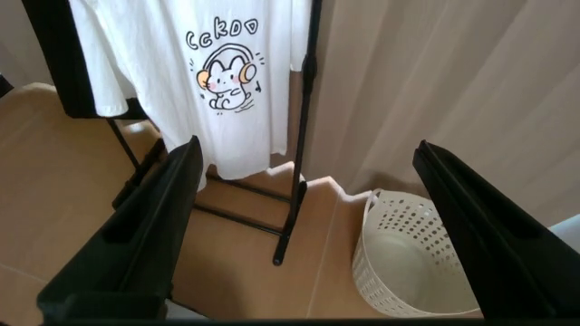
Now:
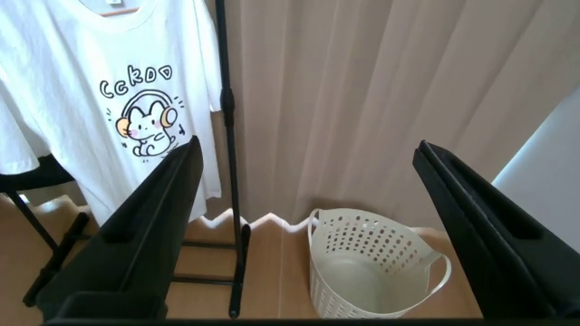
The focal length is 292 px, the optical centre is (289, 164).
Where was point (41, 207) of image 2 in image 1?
[129, 127]
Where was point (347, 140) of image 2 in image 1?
[432, 123]
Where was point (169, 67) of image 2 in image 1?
[255, 21]
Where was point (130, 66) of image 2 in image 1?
[216, 18]
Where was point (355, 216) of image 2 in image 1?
[418, 203]
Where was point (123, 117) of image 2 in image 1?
[204, 69]
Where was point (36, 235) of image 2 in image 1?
[124, 152]
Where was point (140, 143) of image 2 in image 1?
[216, 96]
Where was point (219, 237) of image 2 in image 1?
[277, 188]
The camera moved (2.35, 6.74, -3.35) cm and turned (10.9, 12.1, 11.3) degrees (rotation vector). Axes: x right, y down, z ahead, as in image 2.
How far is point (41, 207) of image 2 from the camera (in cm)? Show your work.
Match in image 1: (129, 127)
Lens distortion: too large to triangulate
Depth by eye ~ 123.8 cm
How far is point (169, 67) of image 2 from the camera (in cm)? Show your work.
Match in image 1: (255, 21)
Lens distortion: small
Without the rotation = (255, 21) rotated by (-10.9, -12.1, -11.3) degrees = (173, 94)
Disparity in y = 94 - 67 = 27 px
Pixels from centre = 94 - 164 = -70 px
Depth = (focal length * move down - pixels from centre * move ahead) / disparity = (292 * 6.74 - (-70) * (-3.35)) / 27 = (1968.08 - 234.5) / 27 = 1733.58 / 27 = 64.2 cm
